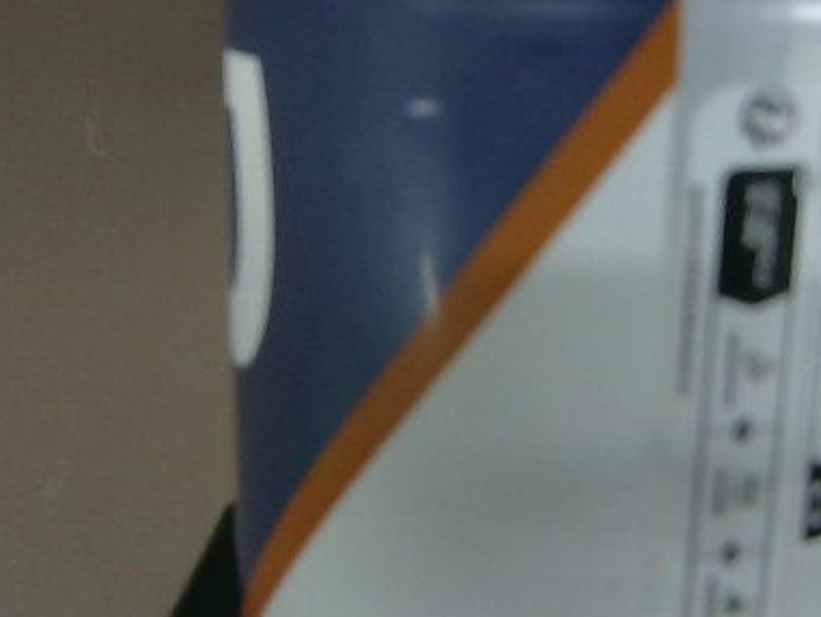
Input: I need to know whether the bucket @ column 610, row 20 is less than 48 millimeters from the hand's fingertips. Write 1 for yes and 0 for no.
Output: 0
